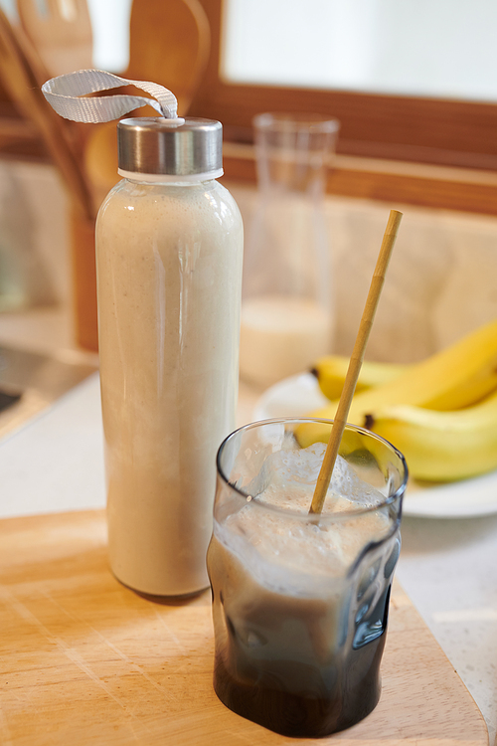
- The drinking glass @ (303, 574) — depth, in cm?
- 41.6 cm
- Where along the depth axis is the glass bottle @ (168, 348), counting from the camera, in cm?
- 46.2 cm
- Would the point at (67, 552) be farther from the viewpoint than the bamboo straw? Return a boolean.
- true
- What's the distance to the white strap loop from the camera position, in cm?
- 44.0 cm
- Is it the point at (67, 572) or the stainless steel bottle cap that's closer to the camera?
- the stainless steel bottle cap
- Out of the point at (227, 262) and the point at (95, 535), which is closer in?
- the point at (227, 262)
- Q: distance between the white strap loop @ (104, 104) and the stainless steel bottle cap @ (170, 147), in cm?
- 3.7 cm
- Next, the distance between the glass bottle @ (168, 348) and the bamboo straw @ (357, 362). Report lengths in cm.
- 9.0 cm
